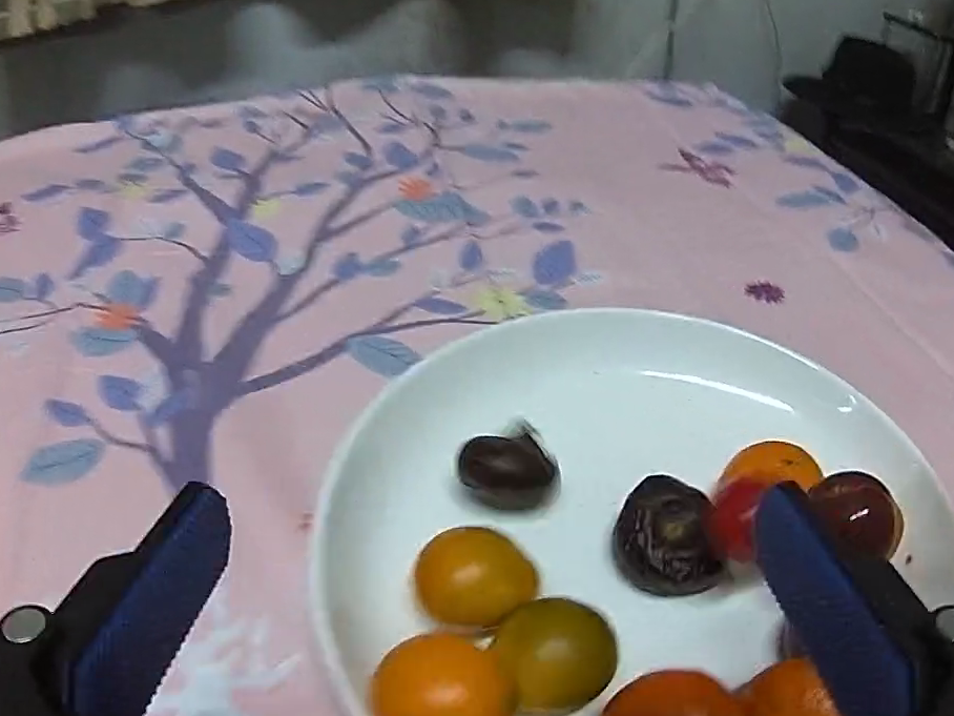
Reading the picture like a line of English text, which of the dark fruit near (505, 461) or the red tomato near (737, 518) would you reach first? the dark fruit
To set a cup down as far from the red tomato near (737, 518) as possible, which side of the image should it go on, left or right? left
